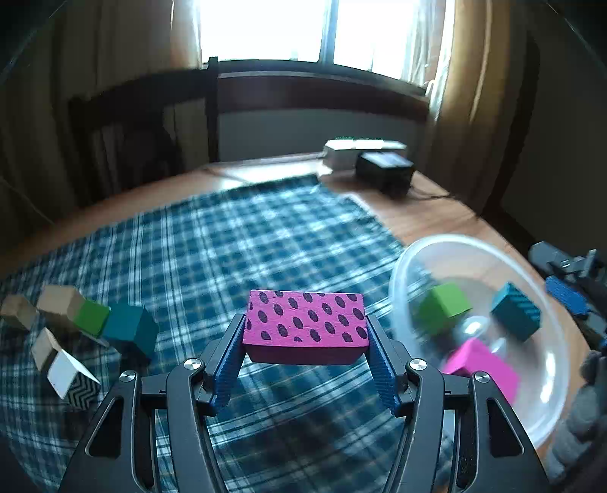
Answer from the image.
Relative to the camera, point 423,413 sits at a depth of 1.9in.
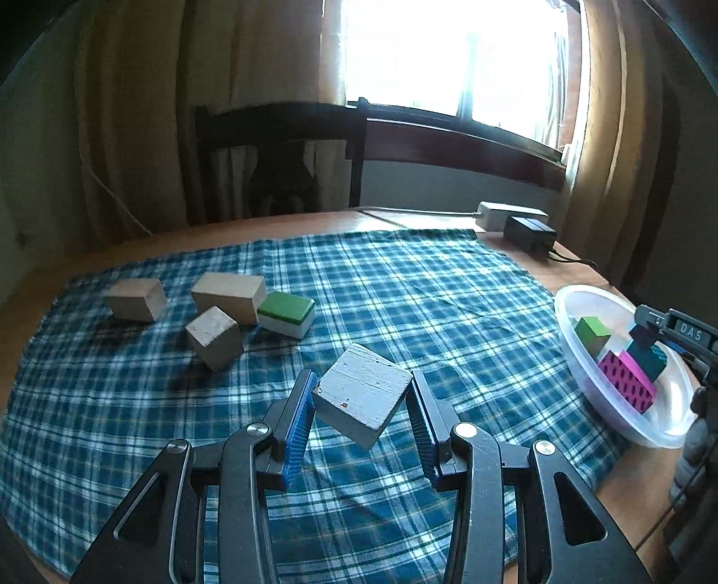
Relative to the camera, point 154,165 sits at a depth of 17.3in.
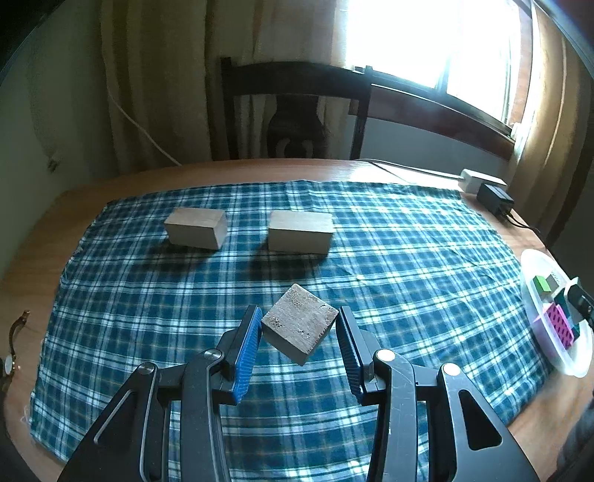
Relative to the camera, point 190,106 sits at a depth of 17.8in.
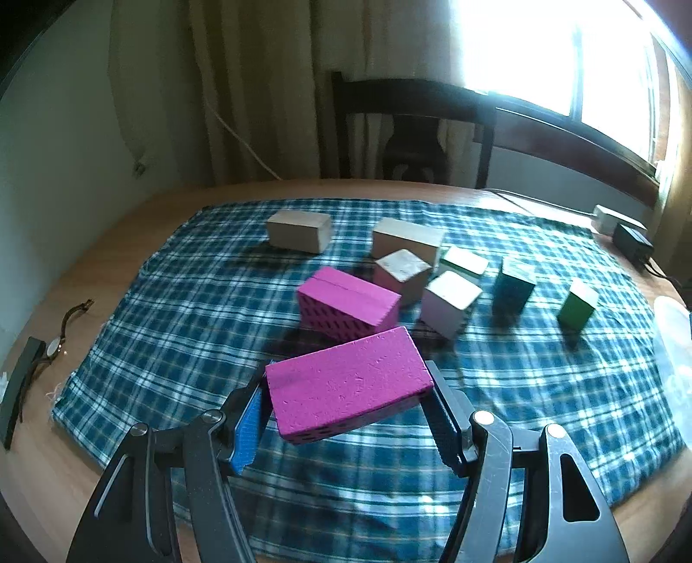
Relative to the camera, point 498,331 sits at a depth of 6.8in.
